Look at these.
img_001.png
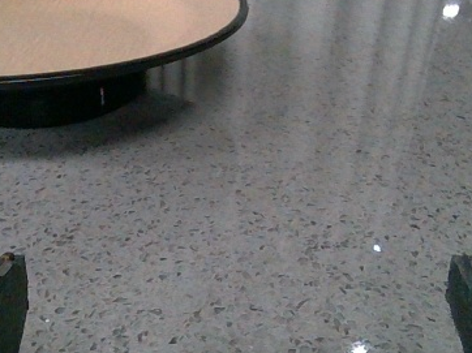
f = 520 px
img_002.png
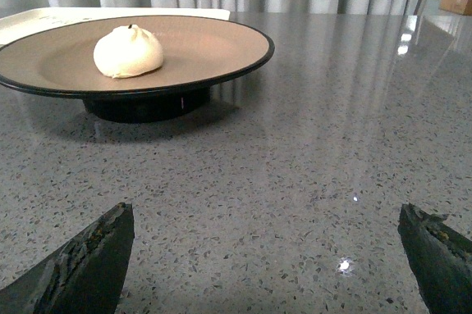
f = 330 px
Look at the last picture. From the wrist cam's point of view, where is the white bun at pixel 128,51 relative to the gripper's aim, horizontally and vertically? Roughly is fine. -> left: 9cm / up: 0cm
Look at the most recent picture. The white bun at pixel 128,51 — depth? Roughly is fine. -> 26cm
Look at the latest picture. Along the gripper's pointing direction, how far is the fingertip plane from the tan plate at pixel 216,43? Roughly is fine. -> 26cm
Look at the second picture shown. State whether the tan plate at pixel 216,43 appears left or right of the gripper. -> left
